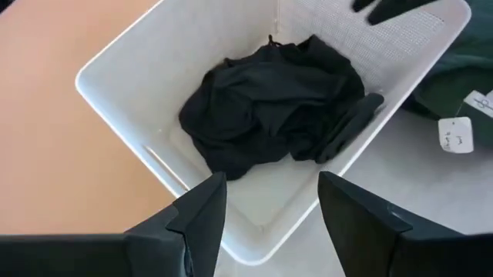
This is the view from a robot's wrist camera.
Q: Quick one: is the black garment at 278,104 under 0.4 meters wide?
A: Yes
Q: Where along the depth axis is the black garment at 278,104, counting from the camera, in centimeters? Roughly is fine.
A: 40 centimeters
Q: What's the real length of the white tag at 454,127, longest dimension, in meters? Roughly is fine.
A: 0.05 meters
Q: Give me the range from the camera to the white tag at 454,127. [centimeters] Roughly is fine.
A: 35 centimeters
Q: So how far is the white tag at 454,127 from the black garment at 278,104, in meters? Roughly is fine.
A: 0.25 meters
